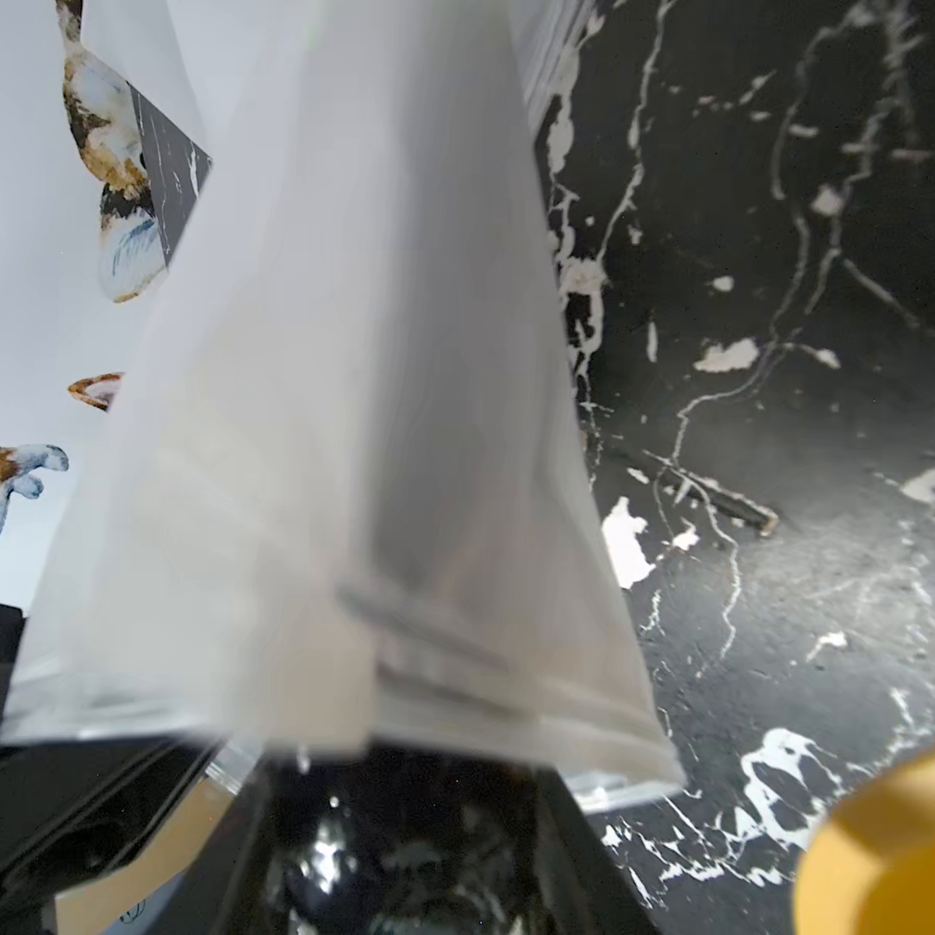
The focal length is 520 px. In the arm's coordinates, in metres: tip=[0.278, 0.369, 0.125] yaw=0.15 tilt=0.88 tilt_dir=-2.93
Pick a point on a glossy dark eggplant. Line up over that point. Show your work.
Glossy dark eggplant: at (389, 849)
Going straight down, the gripper lands at: (700, 535)
Offset right in the image: about 0.012 m (measured parallel to the ground, though from here the point appears left of the landing spot)
Offset up in the image: about 0.012 m (measured parallel to the ground, though from here the point appears below the landing spot)
Image right, in the arm's axes = (cos(yaw), sin(yaw)) = (cos(0.15), sin(0.15)) = (0.989, 0.149)
Image up, in the arm's axes = (-sin(yaw), cos(yaw)) = (-0.149, 0.989)
Move = offset right * image right + offset up * image up = 0.012 * (0.989, 0.149) + 0.012 * (-0.149, 0.989) = (0.010, 0.014) m
Goal = tip + move = (0.278, 0.369) + (0.010, 0.014) = (0.288, 0.383) m
Length of the move = sqrt(0.010^2 + 0.014^2) = 0.017 m
Lined up before moving (within 0.02 m)? 0.017 < 0.02, so yes
